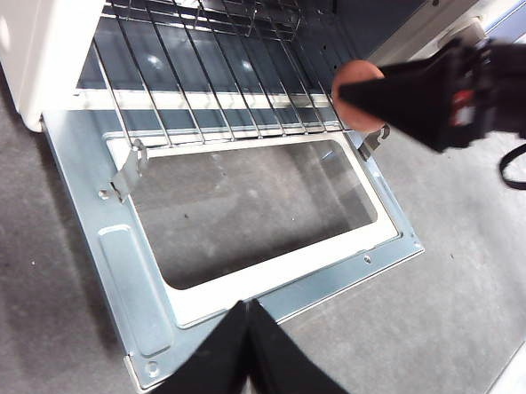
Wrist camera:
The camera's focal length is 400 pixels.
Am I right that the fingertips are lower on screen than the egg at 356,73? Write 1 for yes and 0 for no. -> 1
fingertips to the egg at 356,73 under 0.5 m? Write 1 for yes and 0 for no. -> 1
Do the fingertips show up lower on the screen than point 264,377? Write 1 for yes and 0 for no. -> 0
